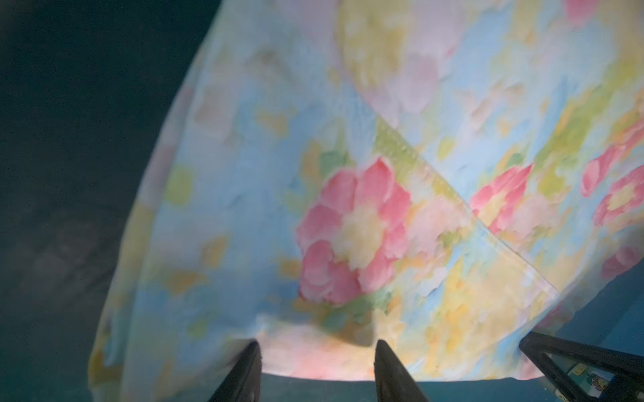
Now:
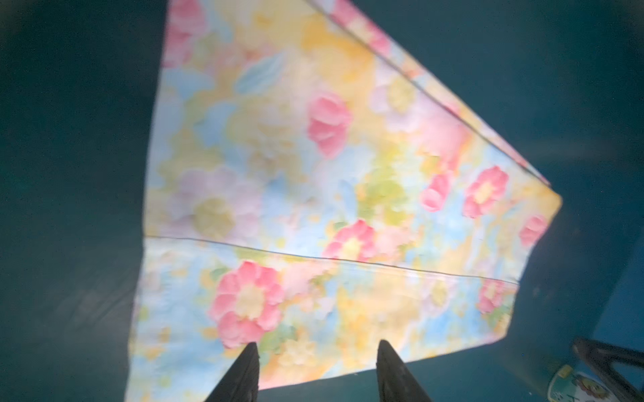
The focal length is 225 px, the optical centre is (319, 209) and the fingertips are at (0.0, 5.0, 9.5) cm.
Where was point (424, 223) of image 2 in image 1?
[571, 207]
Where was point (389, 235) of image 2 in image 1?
[532, 207]
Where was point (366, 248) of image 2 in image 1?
[503, 215]
